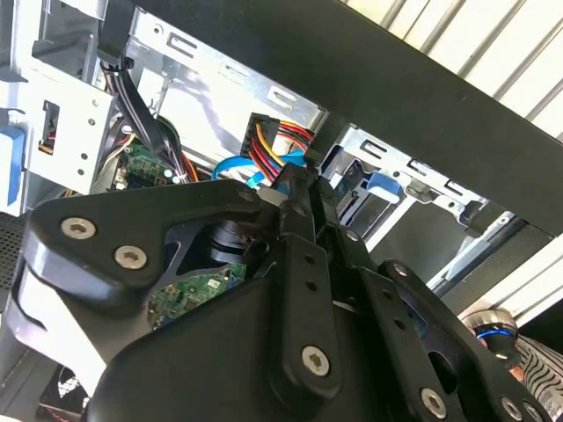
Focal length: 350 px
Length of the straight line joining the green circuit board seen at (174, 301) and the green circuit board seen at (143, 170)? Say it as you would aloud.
One hundred eighty-six millimetres

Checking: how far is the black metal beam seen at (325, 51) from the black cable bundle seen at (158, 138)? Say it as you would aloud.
One hundred twenty-seven millimetres

